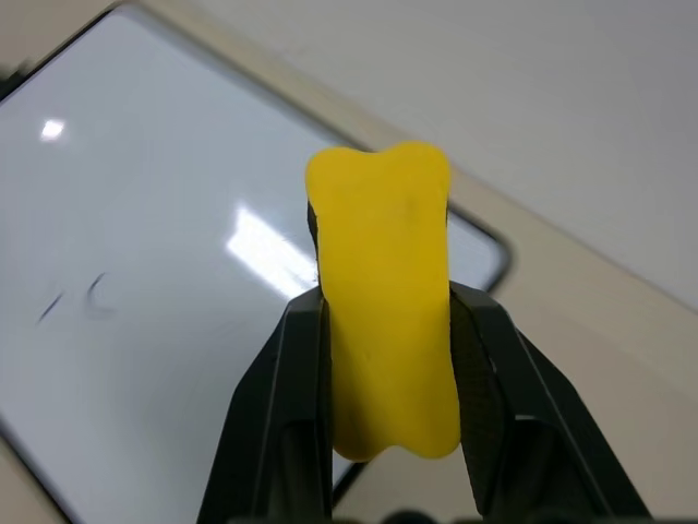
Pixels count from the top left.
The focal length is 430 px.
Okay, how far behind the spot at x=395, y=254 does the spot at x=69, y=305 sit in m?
Around 0.111 meters
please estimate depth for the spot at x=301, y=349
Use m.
Around 0.072 meters
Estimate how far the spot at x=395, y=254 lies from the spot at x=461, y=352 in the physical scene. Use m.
Around 0.024 meters
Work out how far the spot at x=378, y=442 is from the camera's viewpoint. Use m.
Around 0.084 meters
